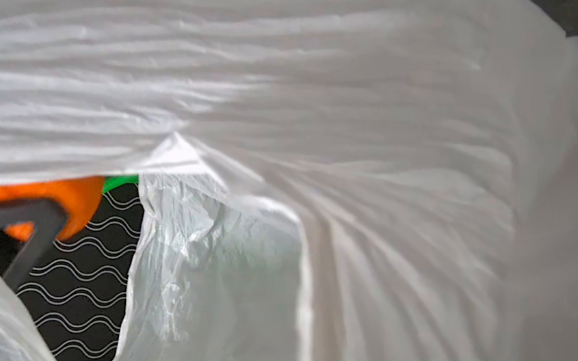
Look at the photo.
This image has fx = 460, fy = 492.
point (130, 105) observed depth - 8.6 cm
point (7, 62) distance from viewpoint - 8.3 cm
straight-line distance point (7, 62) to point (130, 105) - 2.3 cm
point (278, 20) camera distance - 9.2 cm
